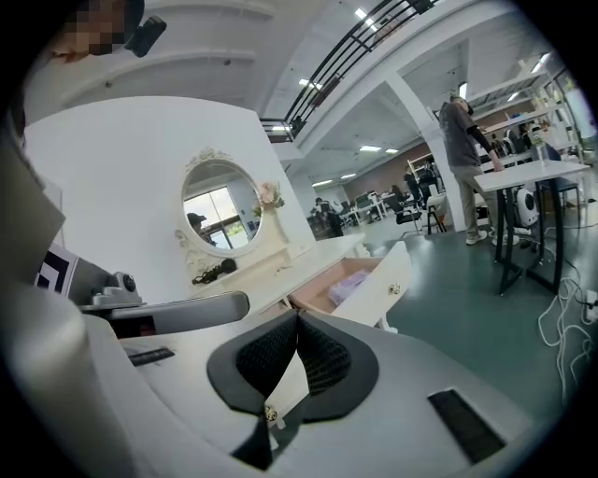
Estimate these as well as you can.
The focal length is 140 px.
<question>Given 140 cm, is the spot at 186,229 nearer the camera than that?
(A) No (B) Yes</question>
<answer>(B)</answer>
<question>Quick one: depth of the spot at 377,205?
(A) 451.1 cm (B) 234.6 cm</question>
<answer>(A)</answer>
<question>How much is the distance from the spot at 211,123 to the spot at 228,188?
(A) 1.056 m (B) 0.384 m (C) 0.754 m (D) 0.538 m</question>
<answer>(D)</answer>
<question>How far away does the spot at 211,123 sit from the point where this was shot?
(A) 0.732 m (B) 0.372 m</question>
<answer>(A)</answer>
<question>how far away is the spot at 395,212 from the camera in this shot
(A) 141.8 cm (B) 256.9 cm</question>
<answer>(B)</answer>
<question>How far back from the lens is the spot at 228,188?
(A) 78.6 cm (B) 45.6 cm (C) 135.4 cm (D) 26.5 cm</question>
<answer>(A)</answer>
